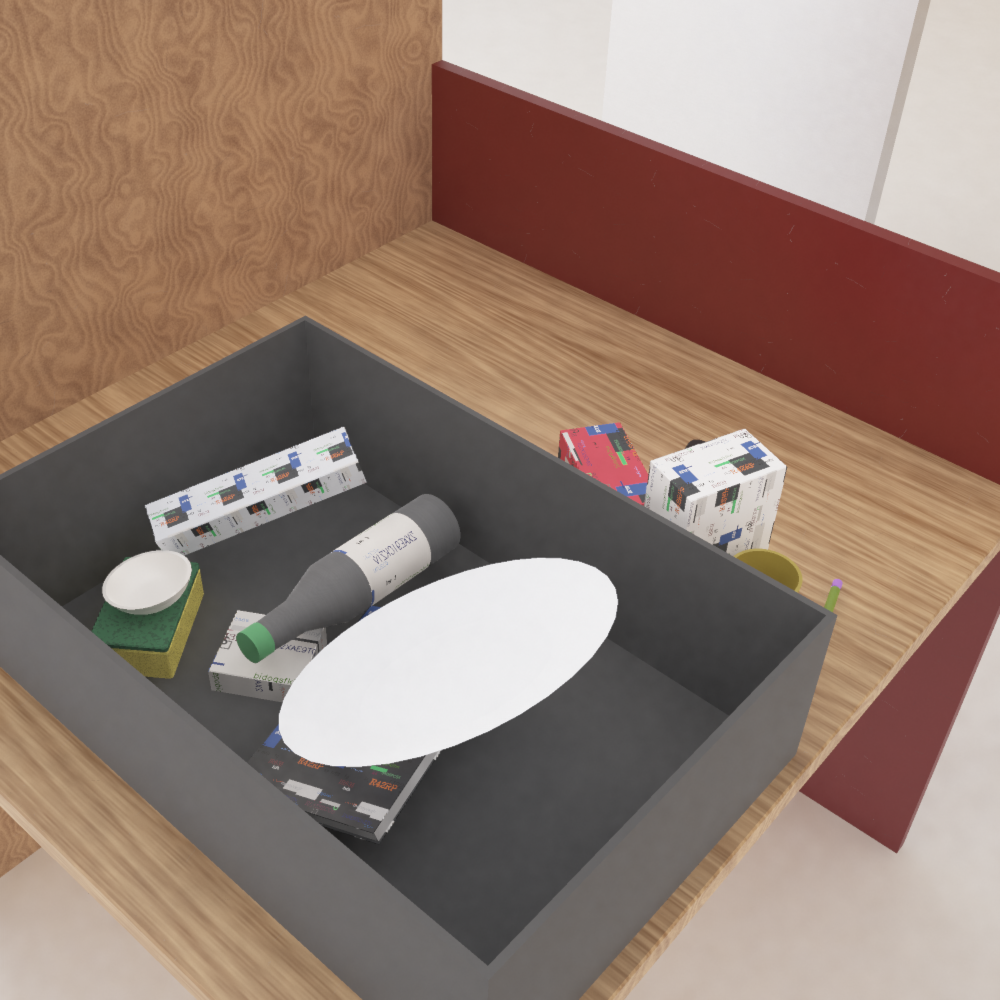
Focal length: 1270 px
The range from the camera to the bottle at pixel <357, 575> is 43.5 in.
From where the picture was taken, the plate at pixel <448, 662> is about 36.9 in away.
The bowl at pixel <147, 582> has a depth from the camera of 44.8 in.
The z-distance from the camera to the box at pixel <255, 493> is 44.8 in.
The spot at <620, 865> sits 32.7 in from the camera.
Taking depth into account, the bowl at pixel <147, 582> and the box at pixel <255, 493> are 4.9 in apart.
